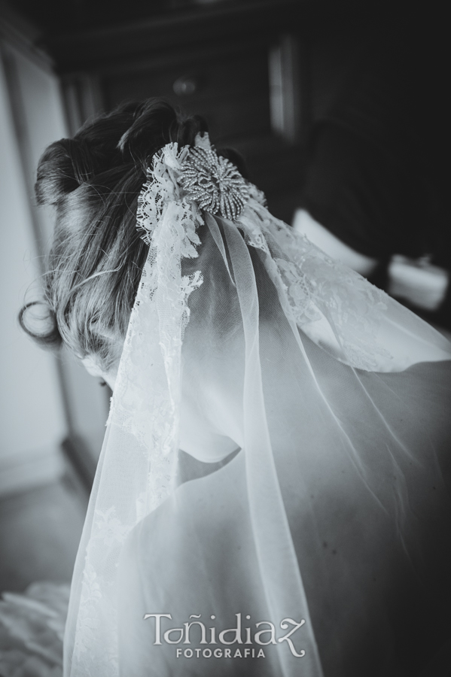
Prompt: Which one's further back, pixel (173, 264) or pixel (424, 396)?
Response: pixel (424, 396)

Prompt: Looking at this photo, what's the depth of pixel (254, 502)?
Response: 389 millimetres

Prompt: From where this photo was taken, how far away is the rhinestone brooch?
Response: 442 millimetres

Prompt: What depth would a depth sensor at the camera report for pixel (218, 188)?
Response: 444 millimetres

